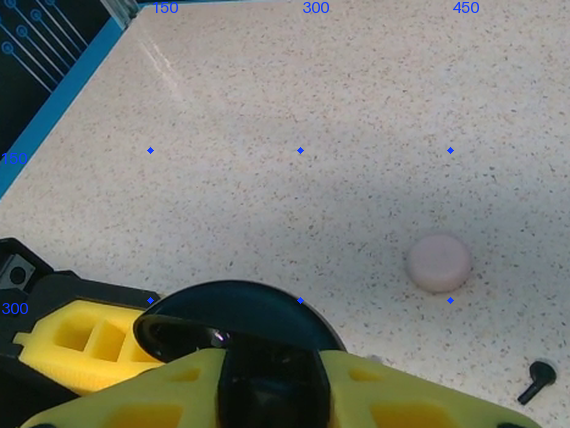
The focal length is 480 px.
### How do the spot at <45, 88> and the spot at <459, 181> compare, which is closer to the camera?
spot at <459, 181>

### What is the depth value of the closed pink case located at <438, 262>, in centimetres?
39.0

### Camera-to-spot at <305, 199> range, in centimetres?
48.0

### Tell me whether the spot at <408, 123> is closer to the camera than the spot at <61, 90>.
yes

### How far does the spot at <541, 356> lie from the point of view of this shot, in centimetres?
34.5

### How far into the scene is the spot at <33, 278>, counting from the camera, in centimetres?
16.2

